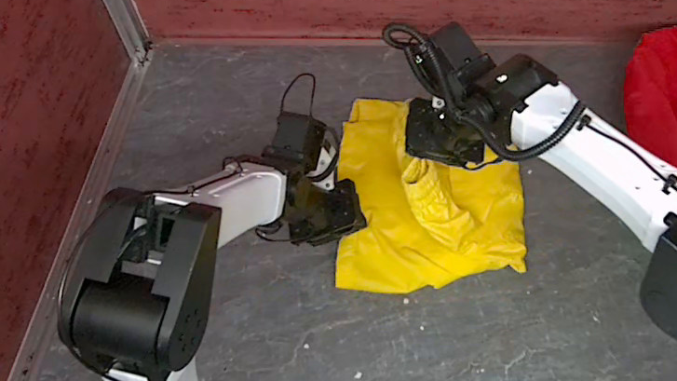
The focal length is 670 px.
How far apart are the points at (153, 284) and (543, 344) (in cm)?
54.6
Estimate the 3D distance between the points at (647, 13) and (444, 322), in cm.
66.8
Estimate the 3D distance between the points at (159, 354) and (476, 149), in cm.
44.6
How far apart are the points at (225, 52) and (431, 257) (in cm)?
56.6
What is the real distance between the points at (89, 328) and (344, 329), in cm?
43.9
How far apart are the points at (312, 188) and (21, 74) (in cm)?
44.7
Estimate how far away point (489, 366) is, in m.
0.871
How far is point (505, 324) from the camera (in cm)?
90.6
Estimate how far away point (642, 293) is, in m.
0.598
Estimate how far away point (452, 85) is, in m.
0.715
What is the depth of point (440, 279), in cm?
91.8
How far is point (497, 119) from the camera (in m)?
0.670
